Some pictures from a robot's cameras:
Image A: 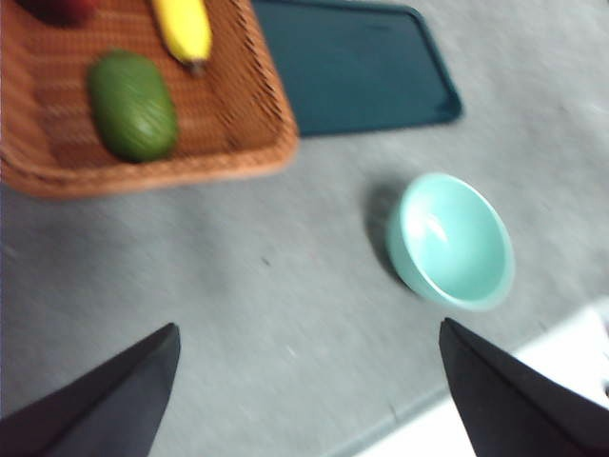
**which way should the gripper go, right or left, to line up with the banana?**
left

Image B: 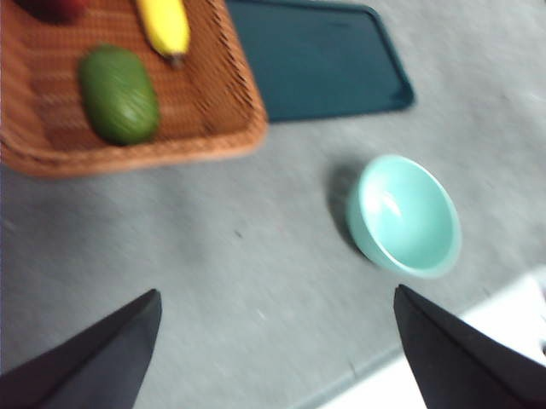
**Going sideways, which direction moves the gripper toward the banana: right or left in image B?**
left

